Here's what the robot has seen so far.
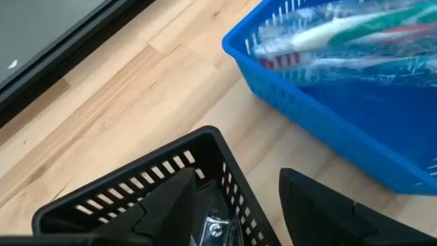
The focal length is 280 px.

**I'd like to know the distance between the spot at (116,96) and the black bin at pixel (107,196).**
Straight line: 10.4 centimetres.

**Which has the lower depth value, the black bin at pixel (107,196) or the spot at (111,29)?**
Pretty sure it's the black bin at pixel (107,196).

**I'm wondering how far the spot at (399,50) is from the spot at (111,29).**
Around 23.6 centimetres, point to point.

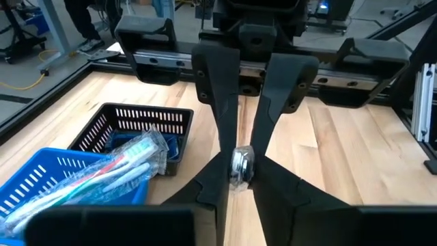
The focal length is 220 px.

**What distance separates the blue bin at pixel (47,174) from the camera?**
28.7 centimetres.

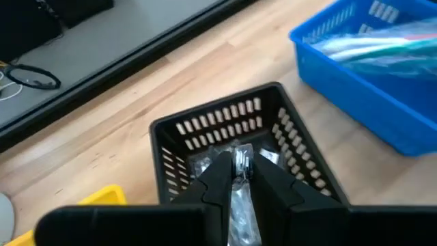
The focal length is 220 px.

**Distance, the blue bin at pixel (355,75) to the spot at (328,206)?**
About 14.8 centimetres.

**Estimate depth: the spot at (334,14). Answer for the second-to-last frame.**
The depth is 328.6 centimetres.

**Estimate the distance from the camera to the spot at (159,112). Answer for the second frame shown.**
The depth is 37.0 centimetres.

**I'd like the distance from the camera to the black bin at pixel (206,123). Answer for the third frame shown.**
The depth is 19.1 centimetres.

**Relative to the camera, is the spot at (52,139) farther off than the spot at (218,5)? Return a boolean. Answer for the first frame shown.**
false

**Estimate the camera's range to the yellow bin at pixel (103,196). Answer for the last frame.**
Maybe 14.9 centimetres.

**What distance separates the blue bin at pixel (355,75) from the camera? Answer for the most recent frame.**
That's 16.8 centimetres.

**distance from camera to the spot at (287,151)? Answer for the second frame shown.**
It's roughly 37.8 centimetres from the lens.

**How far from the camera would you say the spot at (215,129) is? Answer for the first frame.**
That's 15.4 centimetres.

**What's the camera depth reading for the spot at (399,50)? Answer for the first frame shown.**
It's roughly 17.0 centimetres from the lens.

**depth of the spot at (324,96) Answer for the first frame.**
I'd estimate 21.1 centimetres.

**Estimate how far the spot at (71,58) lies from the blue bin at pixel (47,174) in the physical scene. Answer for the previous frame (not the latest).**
My estimate is 262.6 centimetres.

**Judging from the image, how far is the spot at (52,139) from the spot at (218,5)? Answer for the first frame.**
My estimate is 18.9 centimetres.

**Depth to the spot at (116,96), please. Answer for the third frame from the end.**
Approximately 23.8 centimetres.

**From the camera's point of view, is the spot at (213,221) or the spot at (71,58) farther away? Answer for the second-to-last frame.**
The spot at (71,58), it's more distant.

